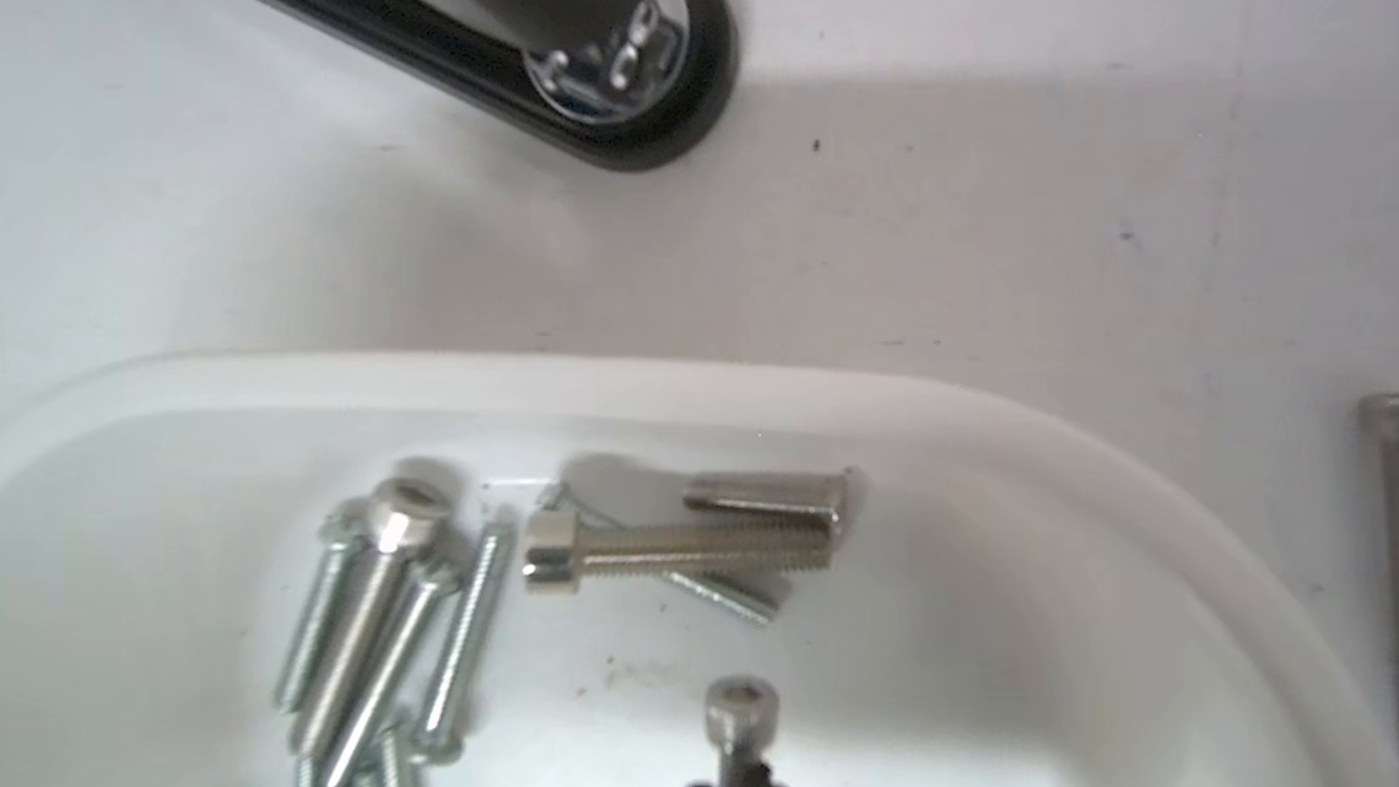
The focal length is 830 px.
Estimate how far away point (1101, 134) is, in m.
0.13
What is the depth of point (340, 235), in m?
0.15
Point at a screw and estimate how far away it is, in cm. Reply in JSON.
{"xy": [405, 510], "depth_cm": 14.1}
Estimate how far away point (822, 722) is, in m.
0.14
